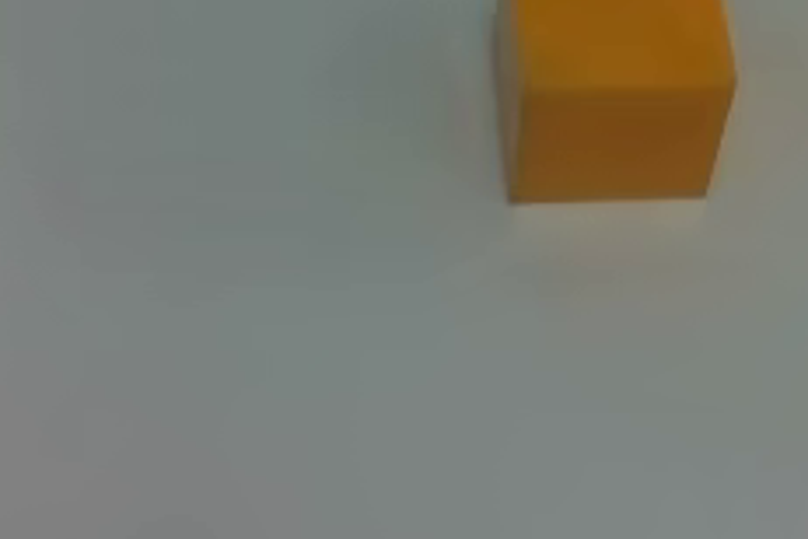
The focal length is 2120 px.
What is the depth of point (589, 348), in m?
0.403
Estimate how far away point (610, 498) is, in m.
0.386
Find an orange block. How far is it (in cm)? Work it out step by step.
Position in the image: (613, 54)
Edges: (497, 62), (728, 55)
Size in pixels = √((728 - 497)² + (62 - 55)²) = 231 px
Actual size ≈ 4.4 cm
Distance = focal length × actual size / size in pixels = 2120 × 4.4 / 231 = 40.4 cm
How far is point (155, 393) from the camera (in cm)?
39.2
